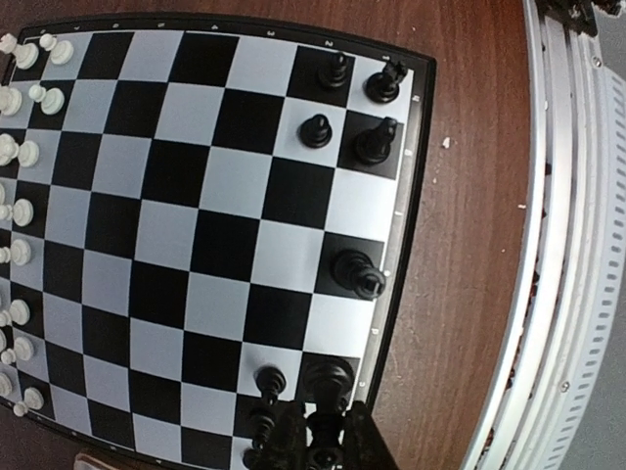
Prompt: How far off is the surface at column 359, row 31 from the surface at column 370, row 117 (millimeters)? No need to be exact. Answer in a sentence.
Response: The surface at column 370, row 117 and the surface at column 359, row 31 are 65 millimeters apart.

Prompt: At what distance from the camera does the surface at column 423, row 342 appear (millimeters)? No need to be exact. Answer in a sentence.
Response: The z-distance from the camera to the surface at column 423, row 342 is 190 millimeters.

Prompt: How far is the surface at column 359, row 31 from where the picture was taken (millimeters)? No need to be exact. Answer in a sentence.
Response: From the viewpoint of this photo, the surface at column 359, row 31 is 171 millimeters away.

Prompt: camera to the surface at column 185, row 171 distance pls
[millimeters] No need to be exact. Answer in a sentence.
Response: By my estimate, the surface at column 185, row 171 is 151 millimeters from the camera.

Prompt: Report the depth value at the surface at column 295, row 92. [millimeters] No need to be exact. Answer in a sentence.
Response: Along the camera's viewing axis, the surface at column 295, row 92 is 154 millimeters out.

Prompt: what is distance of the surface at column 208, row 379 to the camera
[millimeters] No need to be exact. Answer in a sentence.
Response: The scene depth at the surface at column 208, row 379 is 161 millimeters.

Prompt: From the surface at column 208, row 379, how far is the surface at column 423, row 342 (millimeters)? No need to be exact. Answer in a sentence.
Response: A string stretched from the surface at column 208, row 379 to the surface at column 423, row 342 would measure 127 millimeters.

